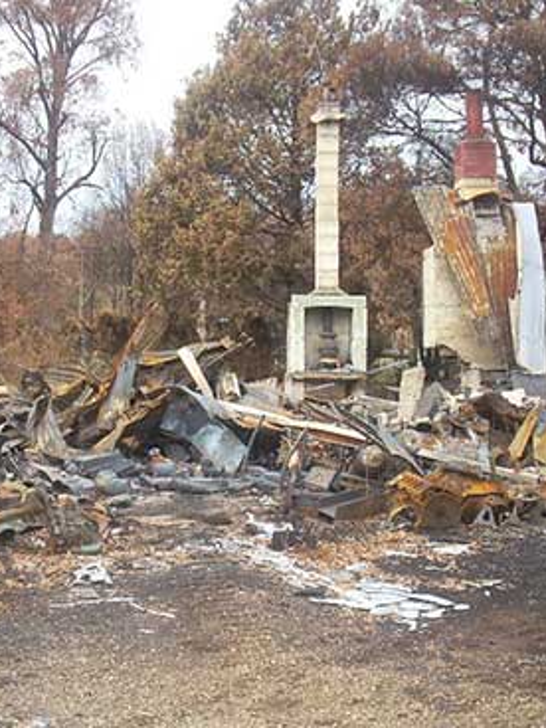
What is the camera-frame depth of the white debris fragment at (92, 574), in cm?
697.3
